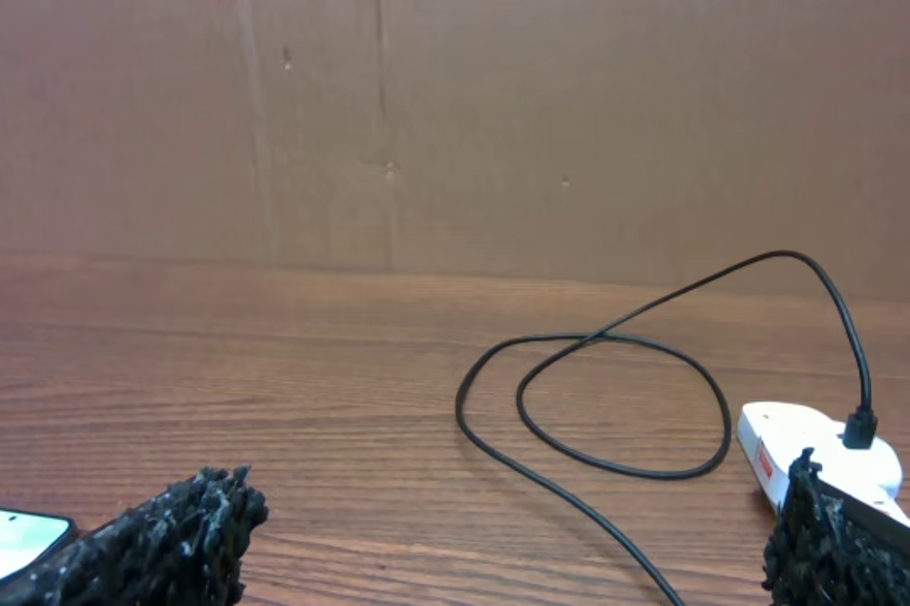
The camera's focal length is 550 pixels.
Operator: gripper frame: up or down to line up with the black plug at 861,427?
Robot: down
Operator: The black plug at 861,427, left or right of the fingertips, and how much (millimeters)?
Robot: 185 mm to the right
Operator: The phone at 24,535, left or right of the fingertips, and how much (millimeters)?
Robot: 263 mm to the left
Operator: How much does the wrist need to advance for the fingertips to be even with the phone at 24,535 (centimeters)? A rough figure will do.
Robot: 14 cm
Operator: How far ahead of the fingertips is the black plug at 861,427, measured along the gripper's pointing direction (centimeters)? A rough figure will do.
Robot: 17 cm
